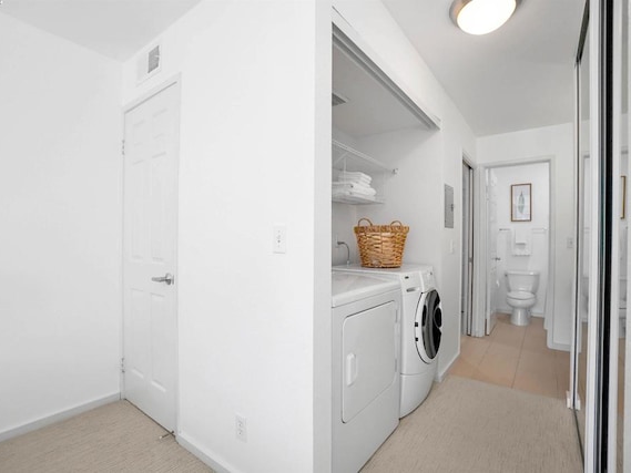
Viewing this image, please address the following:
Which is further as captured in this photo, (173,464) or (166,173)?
(166,173)

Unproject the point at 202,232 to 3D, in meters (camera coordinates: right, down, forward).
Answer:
(-0.60, -0.02, 1.69)

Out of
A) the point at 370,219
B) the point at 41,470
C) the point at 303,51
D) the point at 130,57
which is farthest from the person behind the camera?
the point at 370,219

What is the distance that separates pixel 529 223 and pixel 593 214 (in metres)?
4.02

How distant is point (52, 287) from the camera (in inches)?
81.9

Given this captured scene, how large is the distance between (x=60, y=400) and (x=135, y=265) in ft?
3.14

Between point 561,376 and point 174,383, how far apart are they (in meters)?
3.02

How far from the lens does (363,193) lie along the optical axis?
2.29 m

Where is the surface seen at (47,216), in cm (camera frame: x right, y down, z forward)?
(-169, -13, 206)

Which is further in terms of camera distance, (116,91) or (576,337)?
(116,91)

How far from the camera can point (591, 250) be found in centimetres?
119

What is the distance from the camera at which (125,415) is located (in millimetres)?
2122

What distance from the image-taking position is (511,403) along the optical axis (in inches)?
85.7

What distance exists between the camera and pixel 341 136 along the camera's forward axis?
9.37 feet

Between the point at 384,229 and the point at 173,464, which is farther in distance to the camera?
the point at 384,229

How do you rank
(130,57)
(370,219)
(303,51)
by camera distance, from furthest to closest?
(370,219), (130,57), (303,51)

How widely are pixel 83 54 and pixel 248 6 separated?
1.47 meters

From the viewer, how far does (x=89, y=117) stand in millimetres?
2232

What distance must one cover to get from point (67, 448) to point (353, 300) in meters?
1.81

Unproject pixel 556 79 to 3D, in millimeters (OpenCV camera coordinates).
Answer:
(1934, -1264, 2429)

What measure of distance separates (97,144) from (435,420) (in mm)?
2963

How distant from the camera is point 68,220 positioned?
7.03 ft

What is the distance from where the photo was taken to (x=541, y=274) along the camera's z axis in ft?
14.7
